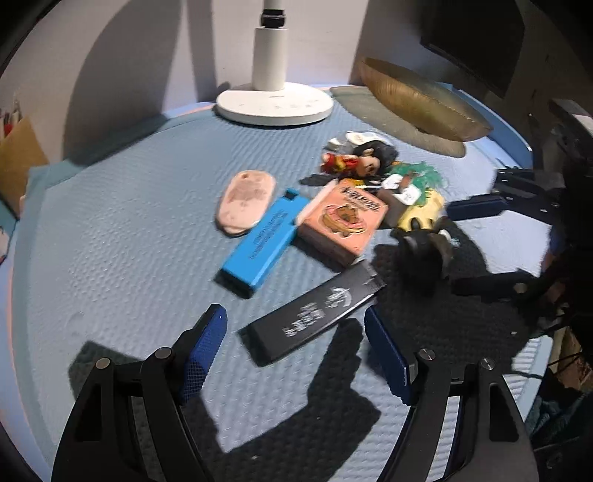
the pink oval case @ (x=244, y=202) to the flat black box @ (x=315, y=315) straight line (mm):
88
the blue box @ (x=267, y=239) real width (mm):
24
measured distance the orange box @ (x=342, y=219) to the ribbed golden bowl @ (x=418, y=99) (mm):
229
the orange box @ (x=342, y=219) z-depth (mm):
139
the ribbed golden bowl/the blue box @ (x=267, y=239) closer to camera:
blue box
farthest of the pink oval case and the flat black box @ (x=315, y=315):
pink oval case
